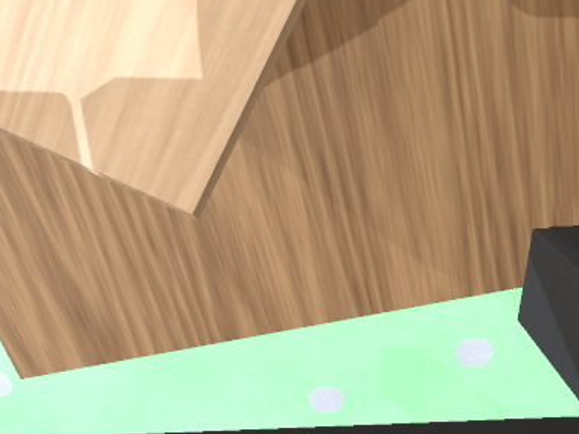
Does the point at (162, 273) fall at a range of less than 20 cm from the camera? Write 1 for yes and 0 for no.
1
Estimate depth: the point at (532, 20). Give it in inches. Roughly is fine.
5 in
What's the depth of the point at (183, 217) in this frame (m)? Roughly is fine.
0.15 m
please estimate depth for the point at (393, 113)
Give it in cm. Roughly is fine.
14 cm
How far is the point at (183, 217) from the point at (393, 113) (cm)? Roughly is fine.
6 cm
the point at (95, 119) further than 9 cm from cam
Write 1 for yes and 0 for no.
0
